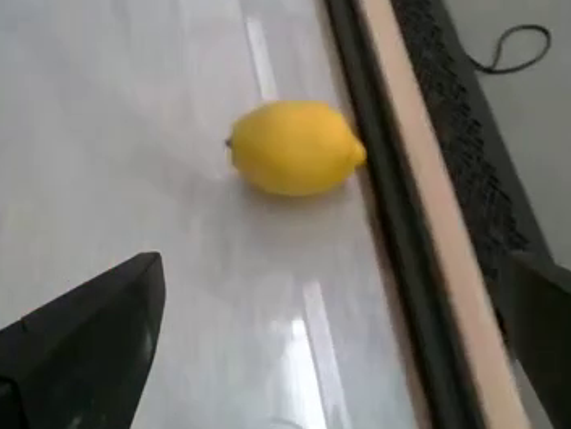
dist the spot at pixel (164, 326) to the spot at pixel (484, 251)? Give it in cm. Number only.
=> 41.8
dist the spot at pixel (47, 332) to the spot at pixel (126, 424)? Give it in cm. Number only.
=> 2.8
dist the spot at pixel (560, 272) to the spot at pixel (224, 75)? Give it in cm. Number only.
=> 27.8
